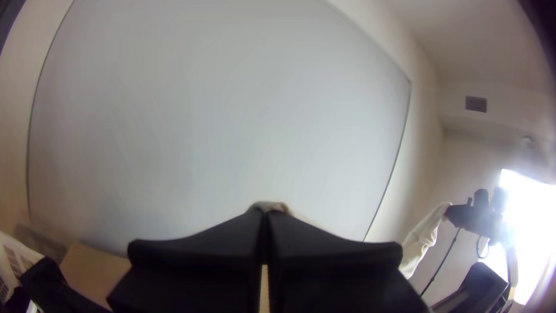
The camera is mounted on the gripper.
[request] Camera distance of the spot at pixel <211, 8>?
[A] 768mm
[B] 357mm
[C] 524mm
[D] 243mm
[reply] C
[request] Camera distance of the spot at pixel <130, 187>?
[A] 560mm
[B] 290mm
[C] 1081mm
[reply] A
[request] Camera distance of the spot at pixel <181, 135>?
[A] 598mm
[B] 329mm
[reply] A
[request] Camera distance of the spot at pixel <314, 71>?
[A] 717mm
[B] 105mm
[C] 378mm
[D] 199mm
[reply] A
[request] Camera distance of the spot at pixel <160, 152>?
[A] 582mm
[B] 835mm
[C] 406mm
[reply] A
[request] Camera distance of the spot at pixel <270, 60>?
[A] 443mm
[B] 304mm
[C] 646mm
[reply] C
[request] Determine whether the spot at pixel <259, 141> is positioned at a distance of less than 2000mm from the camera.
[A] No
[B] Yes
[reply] B
